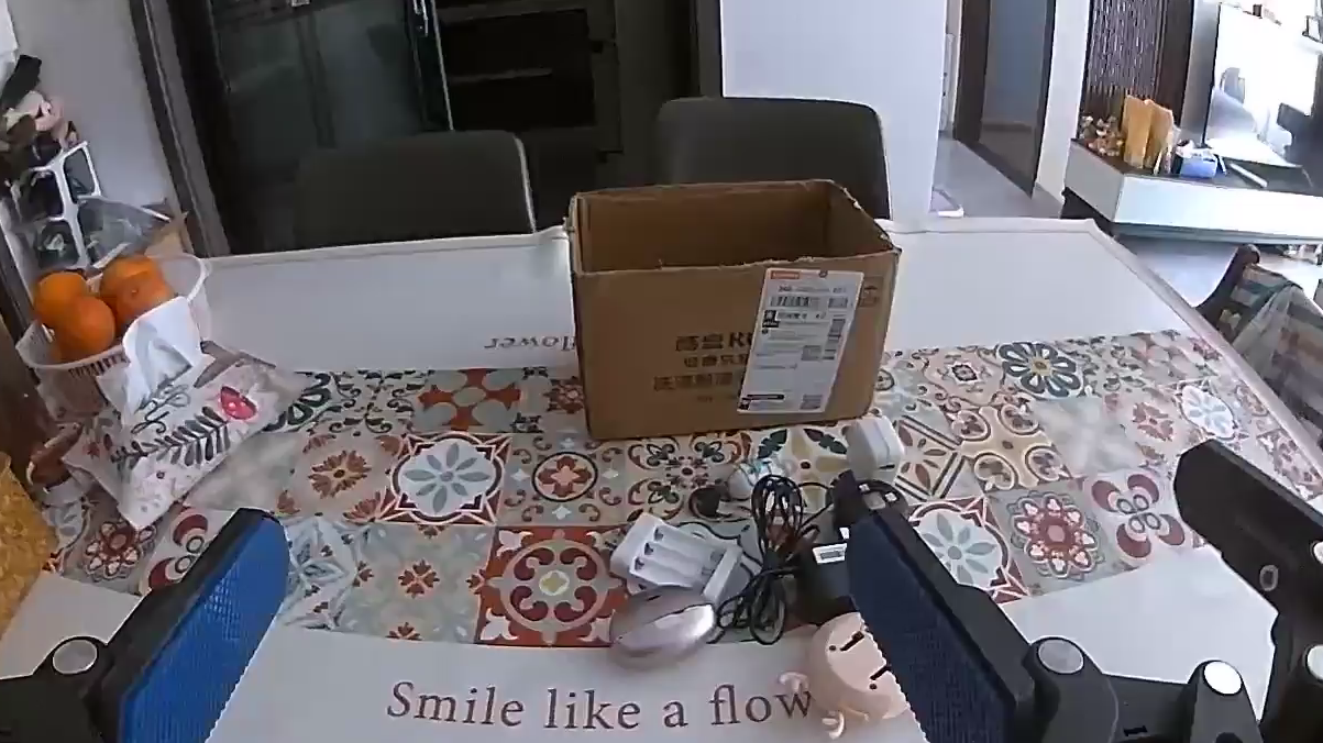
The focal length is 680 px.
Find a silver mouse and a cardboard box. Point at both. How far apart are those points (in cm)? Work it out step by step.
Silver mouse: at (662, 624), depth: about 35.4 cm
Cardboard box: at (705, 292), depth: about 45.2 cm
Offset across the image: about 19.5 cm
Depth offset = 45.2 - 35.4 = 9.8 cm
Total distance = sqrt(offset across the image^2 + depth offset^2) = sqrt(19.5^2 + 9.8^2) = 21.8 cm
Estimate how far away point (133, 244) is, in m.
1.684
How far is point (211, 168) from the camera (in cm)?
184.7
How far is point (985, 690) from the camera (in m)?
0.060
